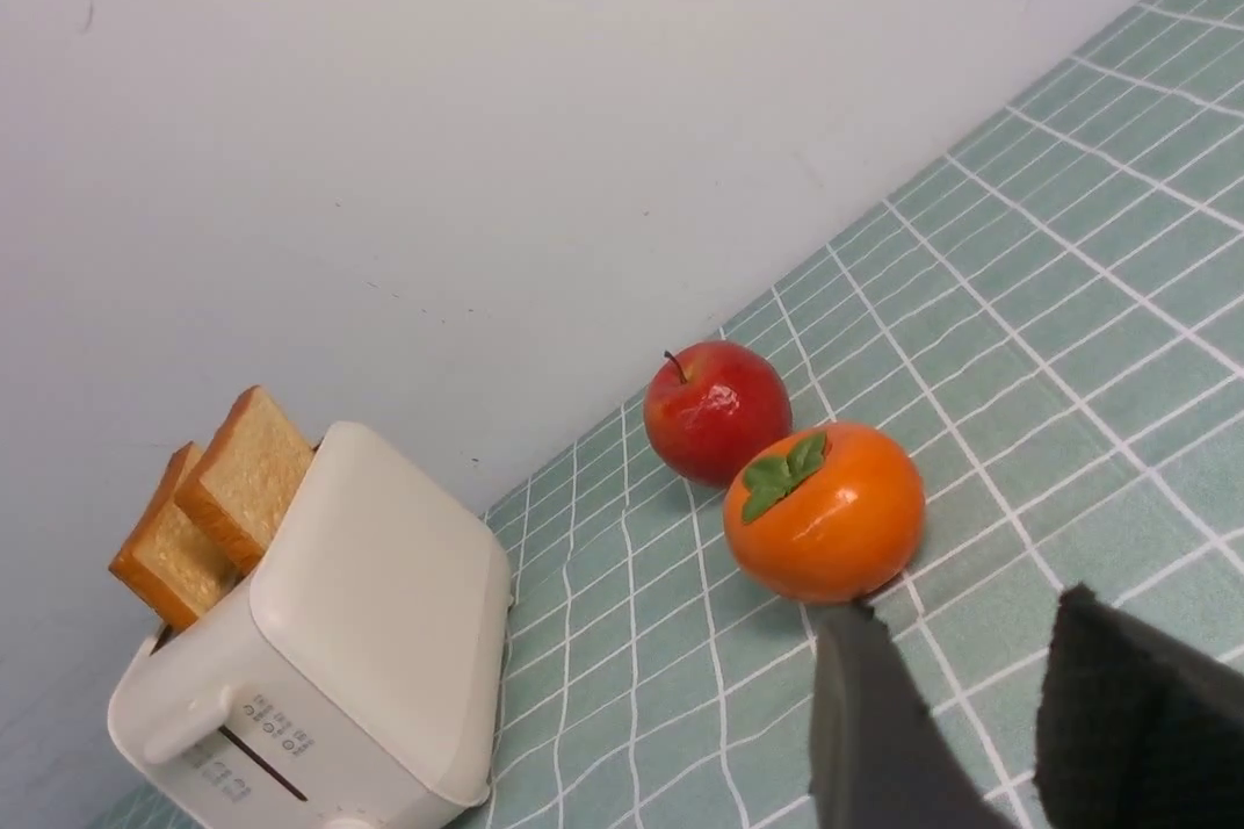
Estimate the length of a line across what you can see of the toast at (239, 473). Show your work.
Physical span ≈ 5.3 cm
Edges: (205, 450), (288, 506)
Apparent span = √((288 − 205)² + (506 − 450)²) = 100 px
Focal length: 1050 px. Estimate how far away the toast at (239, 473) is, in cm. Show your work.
Distance = focal length × physical span ÷ apparent span = 1050 × 5.3 ÷ 100 = 55.6 cm
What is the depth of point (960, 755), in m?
0.357
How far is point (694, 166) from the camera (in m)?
0.743
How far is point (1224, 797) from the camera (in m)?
0.079
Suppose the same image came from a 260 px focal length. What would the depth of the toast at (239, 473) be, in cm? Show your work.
Distance = focal length × physical span ÷ apparent span = 260 × 5.3 ÷ 100 = 13.8 cm
